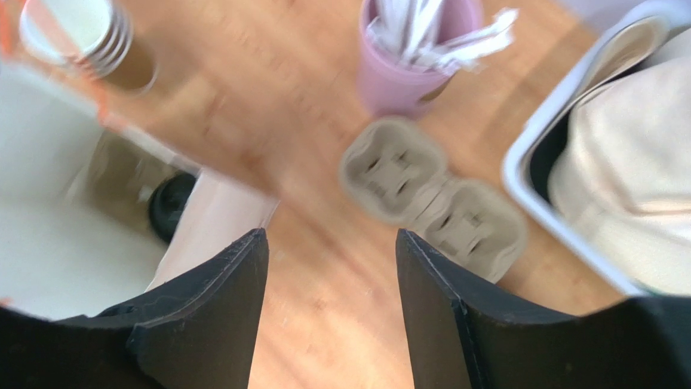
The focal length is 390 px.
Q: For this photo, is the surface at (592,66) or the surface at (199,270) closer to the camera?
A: the surface at (199,270)
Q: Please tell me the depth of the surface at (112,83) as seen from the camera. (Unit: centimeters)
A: 44.4 cm
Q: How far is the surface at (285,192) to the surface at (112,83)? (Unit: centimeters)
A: 24.1 cm
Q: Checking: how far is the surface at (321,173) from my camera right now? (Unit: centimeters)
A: 48.7 cm
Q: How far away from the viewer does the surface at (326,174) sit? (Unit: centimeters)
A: 48.7 cm
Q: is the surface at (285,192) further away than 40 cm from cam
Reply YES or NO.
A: YES
